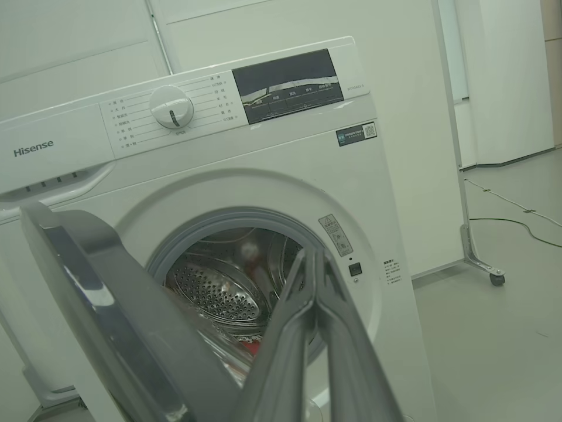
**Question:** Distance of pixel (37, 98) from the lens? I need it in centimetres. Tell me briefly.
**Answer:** The distance between the lens and pixel (37, 98) is 87.6 centimetres.

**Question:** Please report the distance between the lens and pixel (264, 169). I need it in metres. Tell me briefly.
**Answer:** From where the picture was taken, pixel (264, 169) is about 0.438 metres away.

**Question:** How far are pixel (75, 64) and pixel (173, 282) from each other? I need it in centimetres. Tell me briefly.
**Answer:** Measured in 3D, the distance from pixel (75, 64) to pixel (173, 282) is 76.4 centimetres.

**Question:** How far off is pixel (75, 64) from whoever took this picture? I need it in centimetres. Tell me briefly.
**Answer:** The range from the camera to pixel (75, 64) is 86.8 centimetres.

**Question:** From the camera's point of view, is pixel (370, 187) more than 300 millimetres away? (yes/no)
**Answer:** yes

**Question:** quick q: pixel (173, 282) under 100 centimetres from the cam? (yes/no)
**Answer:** yes

